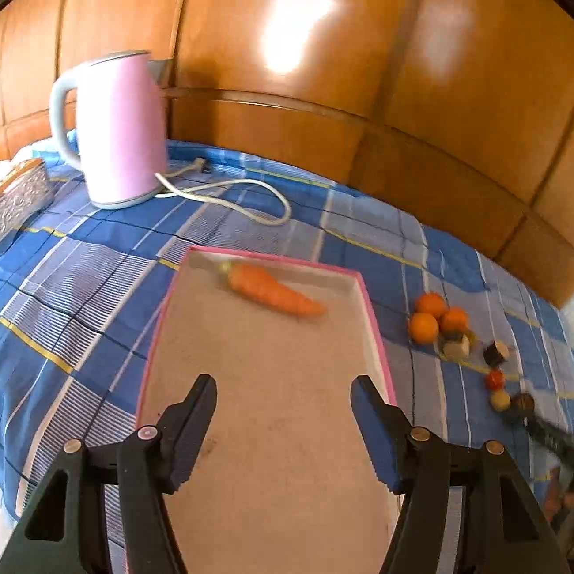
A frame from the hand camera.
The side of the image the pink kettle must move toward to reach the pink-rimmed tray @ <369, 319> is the right.
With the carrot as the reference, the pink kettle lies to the left in the picture.
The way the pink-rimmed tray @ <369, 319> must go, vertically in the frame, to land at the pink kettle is up.
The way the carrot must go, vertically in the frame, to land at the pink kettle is up.
